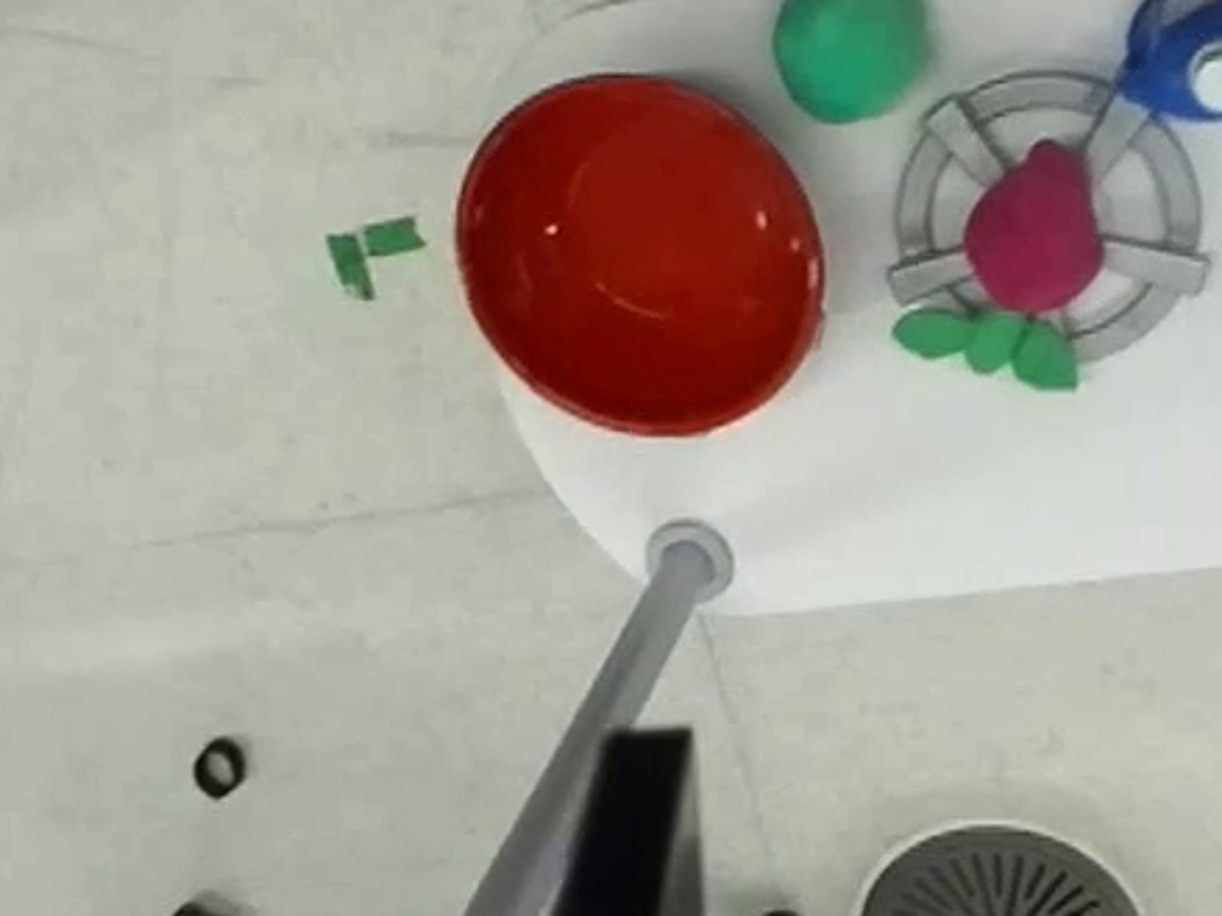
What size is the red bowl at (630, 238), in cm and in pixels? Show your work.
Real span ~ 15.7 cm
Edge pixels: (457, 256), (819, 256)
Span in pixels = 819 - 457 = 362 px
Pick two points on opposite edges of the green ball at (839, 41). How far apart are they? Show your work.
Real span ~ 6.2 cm
Edge pixels: (779, 62), (924, 14)
Span in pixels = sqrt((924 - 779)**2 + (62 - 14)**2) = 153 px
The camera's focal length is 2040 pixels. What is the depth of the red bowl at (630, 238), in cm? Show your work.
Depth = focal length * real span / span in pixels = 2040 * 15.7 / 362 = 88.5 cm
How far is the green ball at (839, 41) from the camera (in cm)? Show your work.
Depth = focal length * real span / span in pixels = 2040 * 6.2 / 153 = 82.7 cm
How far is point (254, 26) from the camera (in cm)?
140.8
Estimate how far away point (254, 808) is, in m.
1.717
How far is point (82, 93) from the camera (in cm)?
145.4
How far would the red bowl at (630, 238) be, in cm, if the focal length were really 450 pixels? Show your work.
Depth = focal length * real span / span in pixels = 450 * 15.7 / 362 = 19.5 cm
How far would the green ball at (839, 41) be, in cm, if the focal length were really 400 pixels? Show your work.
Depth = focal length * real span / span in pixels = 400 * 6.2 / 153 = 16.2 cm
